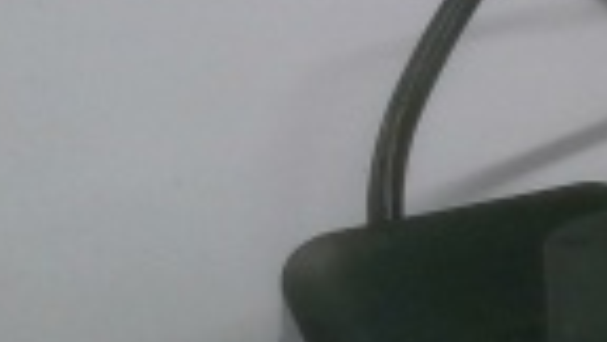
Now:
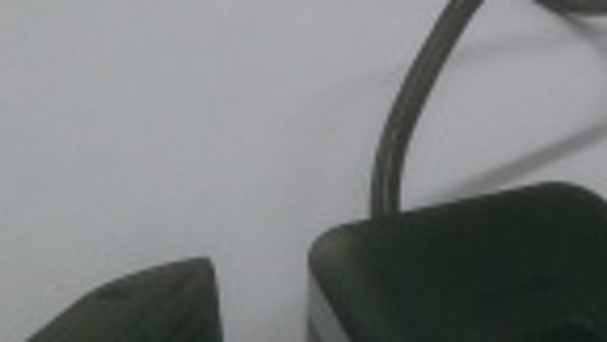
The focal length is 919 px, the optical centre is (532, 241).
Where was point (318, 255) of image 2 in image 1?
[294, 272]
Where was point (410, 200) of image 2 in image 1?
[415, 200]
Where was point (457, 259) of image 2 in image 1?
[472, 280]
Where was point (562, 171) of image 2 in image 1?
[594, 165]
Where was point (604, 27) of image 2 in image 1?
out of view
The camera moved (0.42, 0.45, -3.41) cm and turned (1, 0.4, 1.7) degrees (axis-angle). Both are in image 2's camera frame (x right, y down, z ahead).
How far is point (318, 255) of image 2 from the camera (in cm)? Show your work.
Match in image 1: (294, 272)
Lens distortion: small
Without the rotation = (294, 272) rotated by (-1, -0.4, -1.7) degrees = (288, 295)
Shift in y = 295 - 255 = 40 px
Pixels from centre = 295 - 241 = 54 px
Depth = (focal length * move down - pixels from centre * move ahead) / shift = (919 * 0.45 - 54 * (-3.41)) / 40 = (413.55 - (-184.14)) / 40 = 597.69 / 40 = 14.9 cm
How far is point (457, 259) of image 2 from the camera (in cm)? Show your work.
Match in image 1: (472, 280)
Lens distortion: small
Without the rotation = (472, 280) rotated by (-1, -0.4, -1.7) degrees = (467, 298)
Shift in y = 298 - 259 = 39 px
Pixels from centre = 298 - 241 = 57 px
Depth = (focal length * move down - pixels from centre * move ahead) / shift = (919 * 0.45 - 57 * (-3.41)) / 39 = (413.55 - (-194.37)) / 39 = 607.92 / 39 = 15.6 cm
